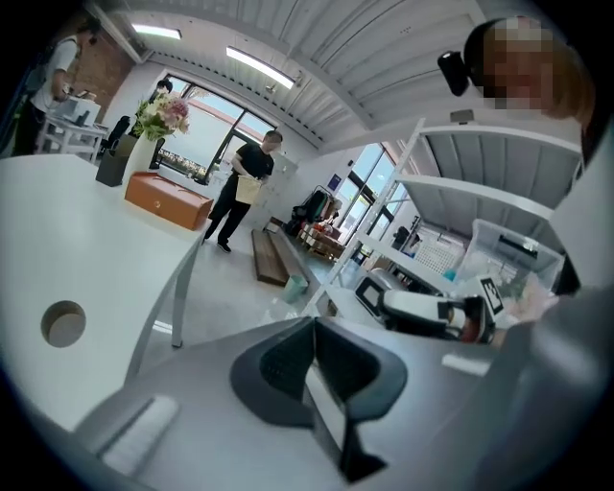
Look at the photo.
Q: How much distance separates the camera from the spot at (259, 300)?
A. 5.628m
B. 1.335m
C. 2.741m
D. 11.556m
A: B.
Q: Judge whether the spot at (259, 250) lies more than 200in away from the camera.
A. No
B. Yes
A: A.
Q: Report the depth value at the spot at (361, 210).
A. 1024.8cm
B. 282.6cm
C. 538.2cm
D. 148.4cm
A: C.
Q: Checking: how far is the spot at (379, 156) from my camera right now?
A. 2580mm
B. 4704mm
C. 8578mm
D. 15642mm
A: B.
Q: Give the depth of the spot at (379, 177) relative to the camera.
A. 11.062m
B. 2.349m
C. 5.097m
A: C.
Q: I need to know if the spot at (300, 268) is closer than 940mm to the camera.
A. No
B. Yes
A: A.
